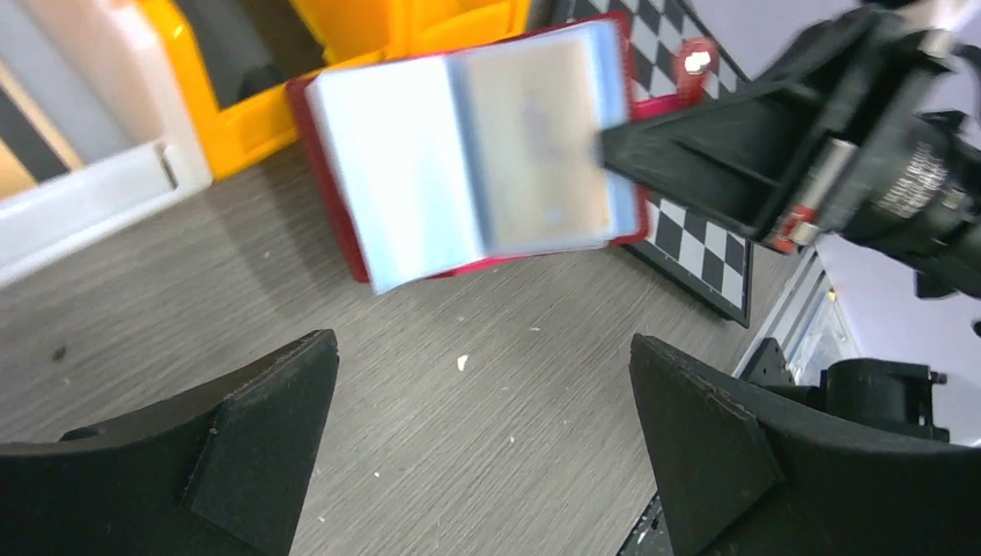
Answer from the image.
Q1. what side of the gripper is the tan credit card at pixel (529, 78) on, horizontally speaking, in this image? Return JSON.
A1. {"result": "right"}

Q2. Hey, is the red cover at pixel (338, 217) at most 300 mm away from the gripper's fingertips if you measure in a straight line? Return JSON.
A2. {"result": true}

Q3. Considering only the image's vertical axis, to reach the red cover at pixel (338, 217), which way does the tan credit card need to move? Return JSON.
A3. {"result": "down"}

